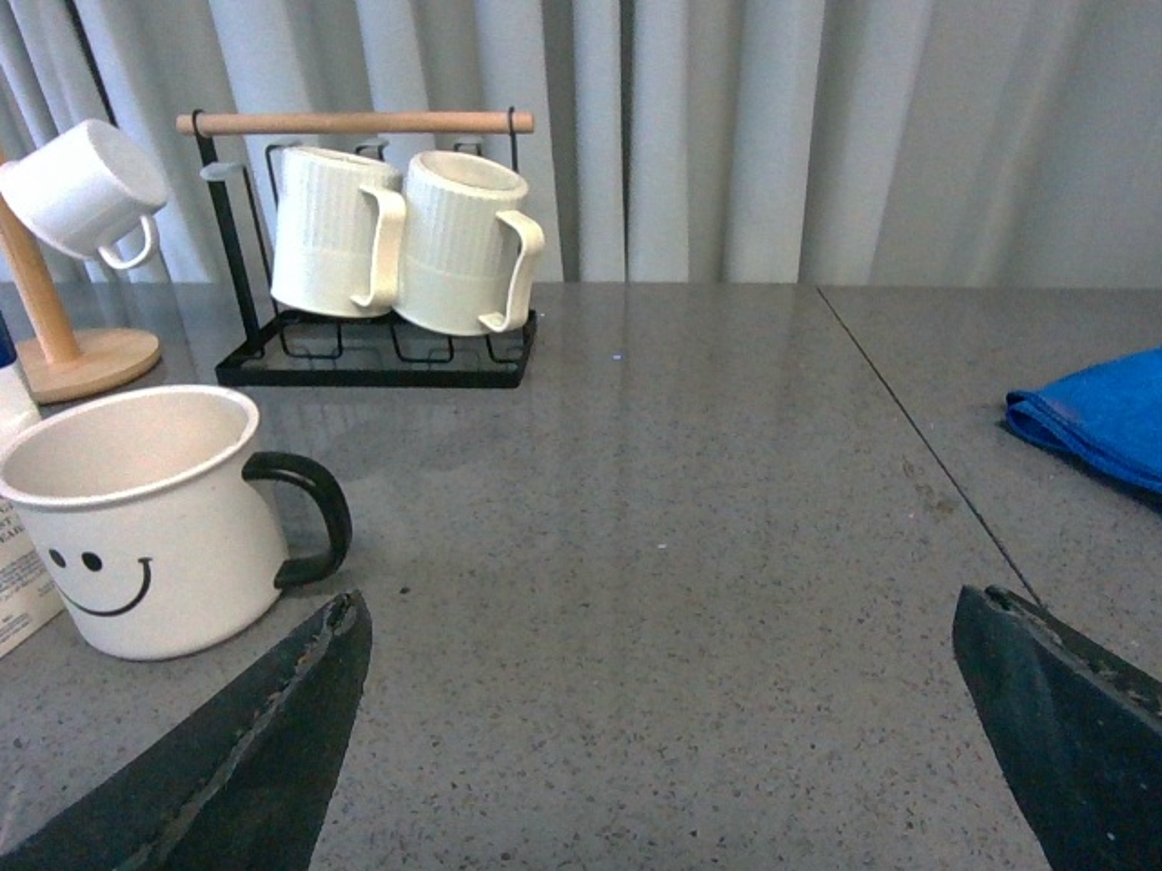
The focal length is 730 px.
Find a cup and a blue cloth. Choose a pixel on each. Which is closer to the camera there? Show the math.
Cup: pixel (137, 519), depth ≈ 24.7 cm
Blue cloth: pixel (1097, 420), depth ≈ 40.7 cm
Compare the depths: 24.7 < 40.7
Closer to the camera: cup
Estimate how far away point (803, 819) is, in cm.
23.0
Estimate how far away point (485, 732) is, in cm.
25.9
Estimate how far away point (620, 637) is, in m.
0.298
